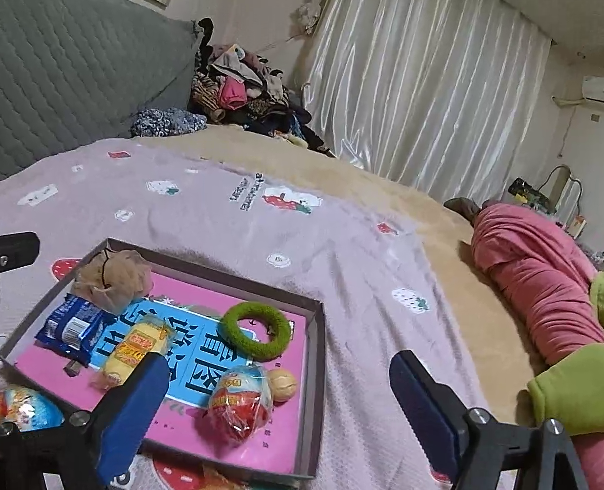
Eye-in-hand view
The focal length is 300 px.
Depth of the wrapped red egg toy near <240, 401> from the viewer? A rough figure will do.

~203 mm

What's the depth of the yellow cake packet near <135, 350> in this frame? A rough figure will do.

~231 mm

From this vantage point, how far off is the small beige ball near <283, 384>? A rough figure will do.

~256 mm

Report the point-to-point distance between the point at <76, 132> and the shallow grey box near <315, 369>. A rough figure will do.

~975 mm

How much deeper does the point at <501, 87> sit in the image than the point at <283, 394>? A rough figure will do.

~1860 mm

